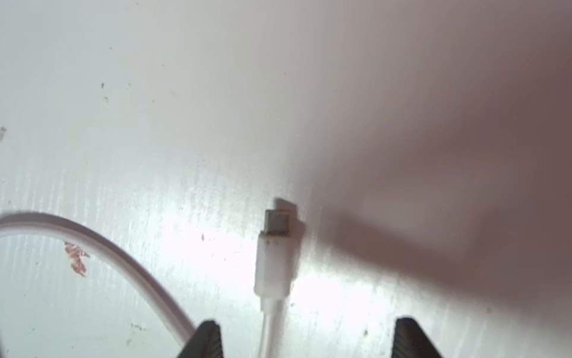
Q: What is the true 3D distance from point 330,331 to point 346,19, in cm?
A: Estimated: 9.1 cm.
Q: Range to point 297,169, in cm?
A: Looks like 12.6 cm.
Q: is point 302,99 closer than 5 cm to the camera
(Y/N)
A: N
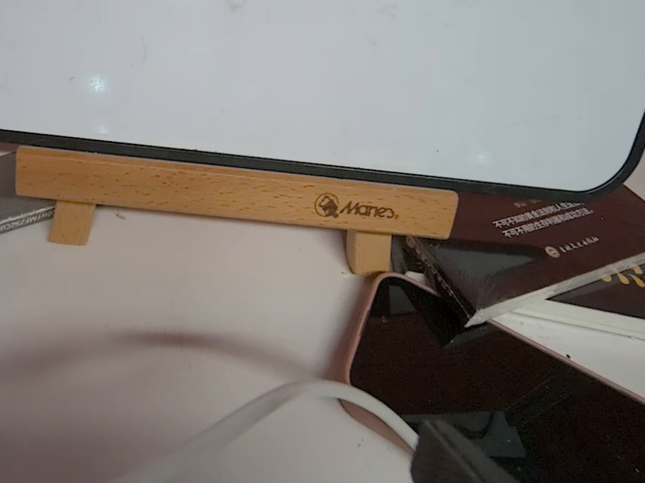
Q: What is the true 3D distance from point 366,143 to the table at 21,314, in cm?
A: Estimated: 17.3 cm.
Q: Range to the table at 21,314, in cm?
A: Looks like 19.2 cm.
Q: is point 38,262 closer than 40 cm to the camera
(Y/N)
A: Y
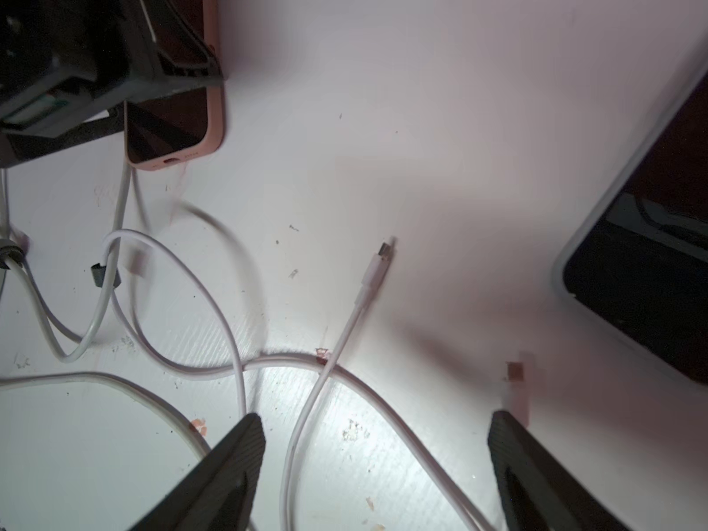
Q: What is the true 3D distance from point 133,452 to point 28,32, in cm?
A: Estimated: 21.4 cm.
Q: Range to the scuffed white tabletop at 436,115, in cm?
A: Looks like 15.4 cm.
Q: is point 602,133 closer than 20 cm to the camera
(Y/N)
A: Y
